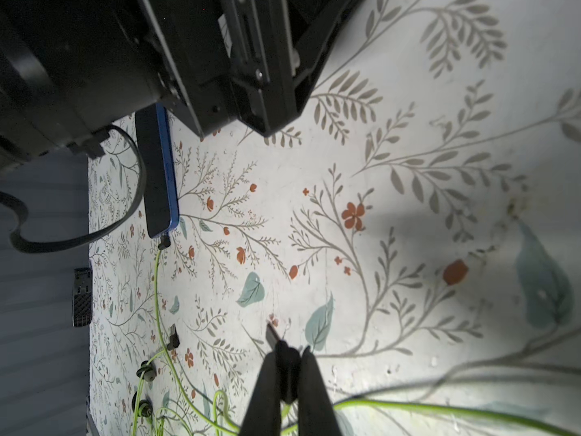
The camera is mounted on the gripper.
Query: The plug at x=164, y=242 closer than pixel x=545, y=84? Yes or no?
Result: no
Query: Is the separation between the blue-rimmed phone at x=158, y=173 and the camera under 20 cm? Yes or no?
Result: no
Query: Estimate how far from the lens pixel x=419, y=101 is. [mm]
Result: ~110 mm
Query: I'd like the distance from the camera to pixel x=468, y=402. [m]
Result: ~0.100 m
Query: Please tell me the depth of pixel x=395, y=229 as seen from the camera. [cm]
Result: ~11.8 cm
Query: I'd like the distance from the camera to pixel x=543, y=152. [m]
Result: ~0.084 m
